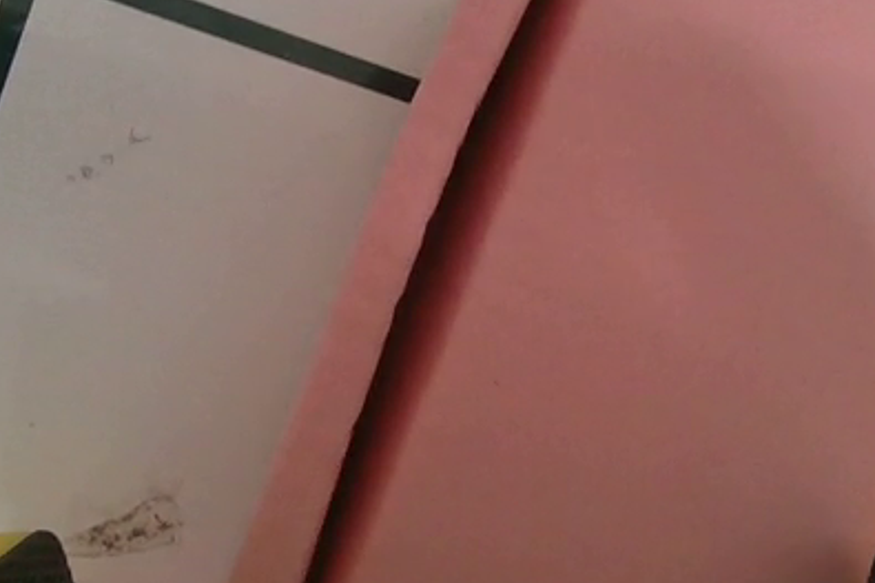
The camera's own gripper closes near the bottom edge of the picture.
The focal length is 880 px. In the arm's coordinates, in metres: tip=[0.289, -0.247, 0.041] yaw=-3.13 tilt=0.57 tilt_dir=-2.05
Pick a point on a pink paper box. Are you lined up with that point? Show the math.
Pink paper box: pixel (749, 386)
Going straight down, the gripper lands at: (469, 577)
Error right in the image ≈ 0.027 m
Error up in the image ≈ 0.021 m
Image right, in the arm's axes = (cos(yaw), sin(yaw)) = (cos(-3.13), sin(-3.13)) = (-1.000, -0.012)
Image up, in the arm's axes = (-sin(yaw), cos(yaw)) = (0.012, -1.000)
Move = error right * image right + error up * image up = 0.027 * (-1.000, -0.012) + 0.021 * (0.012, -1.000) = (-0.027, -0.021) m
Target = tip + move = (0.289, -0.247) + (-0.027, -0.021) = (0.262, -0.268) m
Length of the move = sqrt((-0.027)^2 + (-0.021)^2) = 0.034 m
Lined up (within 0.02 m)? 0.034 >= 0.02, so no
